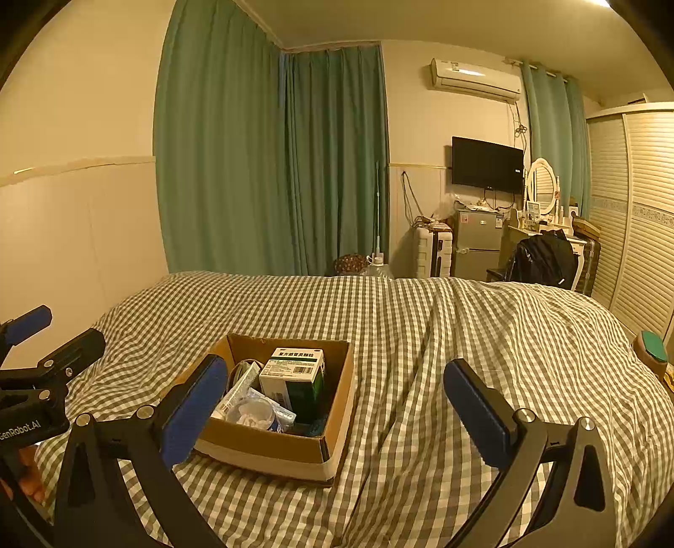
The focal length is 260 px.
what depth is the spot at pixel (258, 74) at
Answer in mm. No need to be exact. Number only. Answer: 1424
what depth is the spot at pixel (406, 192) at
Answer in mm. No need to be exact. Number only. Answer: 2102
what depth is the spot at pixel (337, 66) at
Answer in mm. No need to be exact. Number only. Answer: 1818
